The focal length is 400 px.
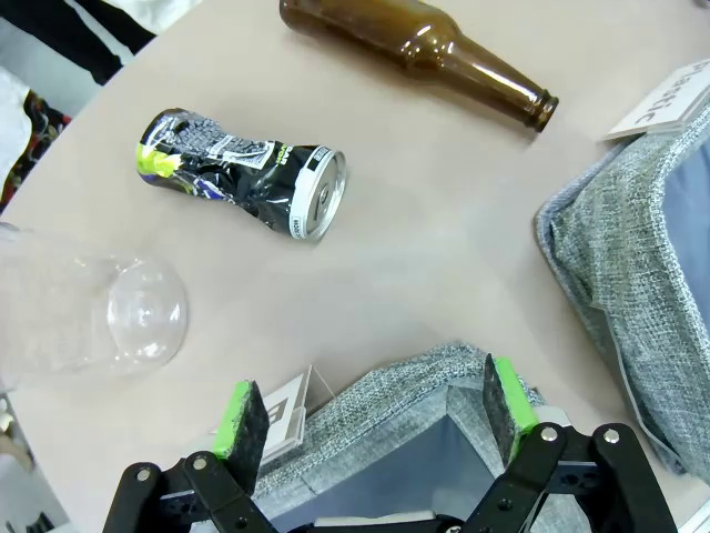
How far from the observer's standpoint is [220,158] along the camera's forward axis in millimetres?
219

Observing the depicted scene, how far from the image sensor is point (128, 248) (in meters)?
0.28

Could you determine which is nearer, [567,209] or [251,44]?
[567,209]

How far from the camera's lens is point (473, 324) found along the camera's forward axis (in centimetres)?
23.4

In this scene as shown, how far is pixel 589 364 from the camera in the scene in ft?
0.72

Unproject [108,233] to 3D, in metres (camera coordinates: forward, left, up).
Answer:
(0.280, 0.198, 0.031)

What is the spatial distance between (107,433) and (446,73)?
0.36 meters

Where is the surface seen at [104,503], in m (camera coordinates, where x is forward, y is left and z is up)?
(0.262, 0.218, -0.201)

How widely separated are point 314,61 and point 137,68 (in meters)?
0.17

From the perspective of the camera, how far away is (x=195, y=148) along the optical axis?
22.2cm

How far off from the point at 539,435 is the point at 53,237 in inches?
15.17

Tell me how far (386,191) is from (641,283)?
15.9 cm

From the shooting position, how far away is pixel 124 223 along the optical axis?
0.28 metres

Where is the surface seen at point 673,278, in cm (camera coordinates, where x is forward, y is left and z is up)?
(11.7, -11.9, -0.2)

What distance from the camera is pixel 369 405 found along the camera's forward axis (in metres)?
0.18

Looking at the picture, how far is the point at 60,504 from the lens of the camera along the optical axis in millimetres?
270

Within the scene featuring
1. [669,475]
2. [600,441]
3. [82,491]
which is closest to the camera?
[600,441]

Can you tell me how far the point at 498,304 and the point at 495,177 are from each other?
0.262ft

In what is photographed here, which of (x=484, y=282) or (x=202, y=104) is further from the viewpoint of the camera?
(x=202, y=104)

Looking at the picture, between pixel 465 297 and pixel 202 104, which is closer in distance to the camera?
pixel 465 297

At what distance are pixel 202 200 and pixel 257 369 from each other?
123 mm

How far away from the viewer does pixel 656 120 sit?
0.18m

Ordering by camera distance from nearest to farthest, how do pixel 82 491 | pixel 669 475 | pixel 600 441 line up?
pixel 600 441 < pixel 669 475 < pixel 82 491
